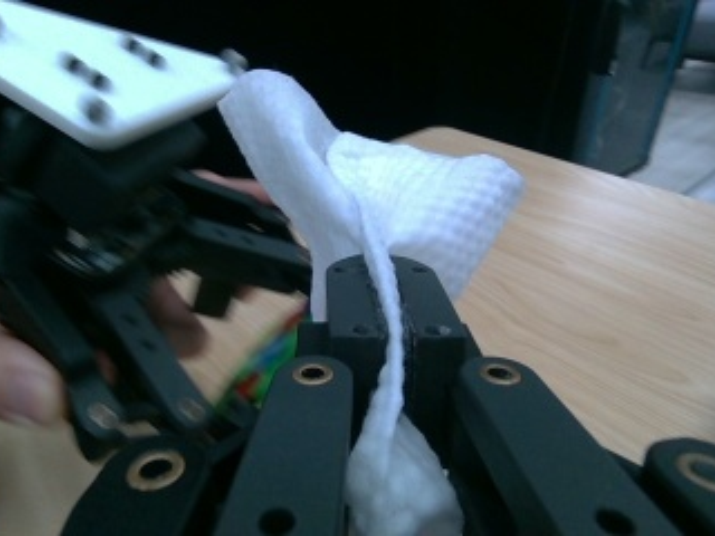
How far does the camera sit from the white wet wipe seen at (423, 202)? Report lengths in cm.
11.6 cm

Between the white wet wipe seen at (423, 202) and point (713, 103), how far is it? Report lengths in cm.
331.1 cm

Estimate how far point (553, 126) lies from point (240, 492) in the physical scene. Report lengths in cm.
152.6 cm

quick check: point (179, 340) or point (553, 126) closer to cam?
Point (179, 340)

